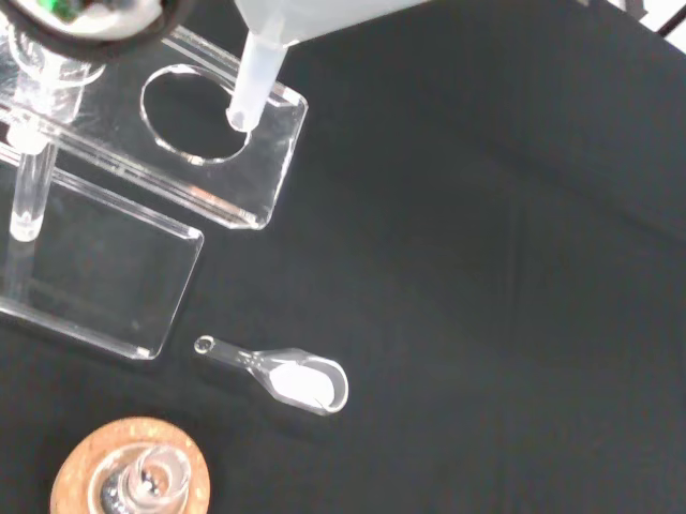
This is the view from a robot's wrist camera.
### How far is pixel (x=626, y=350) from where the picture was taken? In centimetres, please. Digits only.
61.2

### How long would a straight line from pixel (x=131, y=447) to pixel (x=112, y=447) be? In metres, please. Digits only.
0.010

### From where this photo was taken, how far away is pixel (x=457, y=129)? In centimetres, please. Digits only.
61.8

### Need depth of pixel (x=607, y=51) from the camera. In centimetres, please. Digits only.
80.6

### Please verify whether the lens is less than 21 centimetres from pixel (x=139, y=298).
nope

